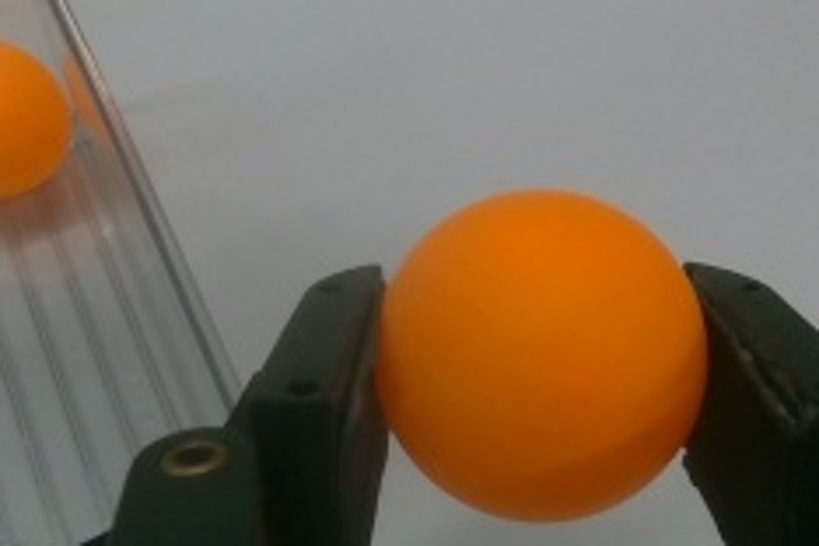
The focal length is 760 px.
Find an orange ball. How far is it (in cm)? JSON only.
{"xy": [544, 323], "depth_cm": 6.8}
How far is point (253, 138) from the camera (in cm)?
23.2
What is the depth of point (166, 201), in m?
0.21
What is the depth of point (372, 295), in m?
0.10
